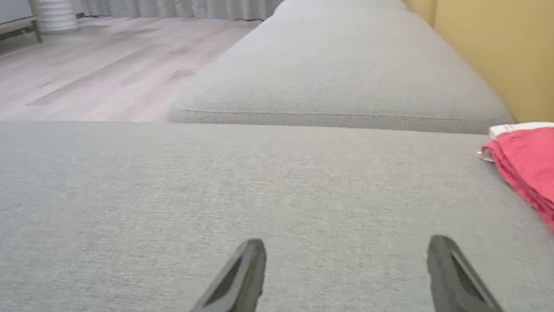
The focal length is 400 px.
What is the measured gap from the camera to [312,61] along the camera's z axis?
0.74 m

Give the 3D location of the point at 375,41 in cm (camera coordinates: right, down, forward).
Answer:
(21.4, -24.7, 88.9)

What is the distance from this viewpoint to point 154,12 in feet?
12.89

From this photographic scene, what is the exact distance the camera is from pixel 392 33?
3.242 feet

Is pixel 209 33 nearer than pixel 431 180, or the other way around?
pixel 431 180

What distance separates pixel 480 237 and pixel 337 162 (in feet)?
0.46

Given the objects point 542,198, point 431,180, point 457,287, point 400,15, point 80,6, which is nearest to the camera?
point 457,287

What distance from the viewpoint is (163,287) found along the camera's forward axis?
218mm

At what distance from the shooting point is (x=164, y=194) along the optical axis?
0.990 feet

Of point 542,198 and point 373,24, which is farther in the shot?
point 373,24

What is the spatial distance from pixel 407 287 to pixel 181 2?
3.98 meters

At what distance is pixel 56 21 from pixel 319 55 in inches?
120.79

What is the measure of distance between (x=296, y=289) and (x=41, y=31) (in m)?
3.56

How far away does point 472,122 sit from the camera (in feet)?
1.90

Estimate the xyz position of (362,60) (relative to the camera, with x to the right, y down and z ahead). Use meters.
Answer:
(0.155, -0.171, 0.741)

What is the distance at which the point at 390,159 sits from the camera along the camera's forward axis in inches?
13.88

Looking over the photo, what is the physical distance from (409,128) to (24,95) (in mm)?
1870

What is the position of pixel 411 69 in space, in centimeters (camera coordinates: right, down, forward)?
(23.2, -14.9, 69.4)

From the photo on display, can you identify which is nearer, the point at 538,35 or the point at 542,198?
the point at 542,198

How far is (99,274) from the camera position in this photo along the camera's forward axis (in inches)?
9.11

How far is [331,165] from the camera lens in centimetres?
33.8

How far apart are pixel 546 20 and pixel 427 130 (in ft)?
0.80

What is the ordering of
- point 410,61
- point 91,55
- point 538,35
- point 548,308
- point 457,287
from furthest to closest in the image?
point 91,55
point 410,61
point 538,35
point 548,308
point 457,287
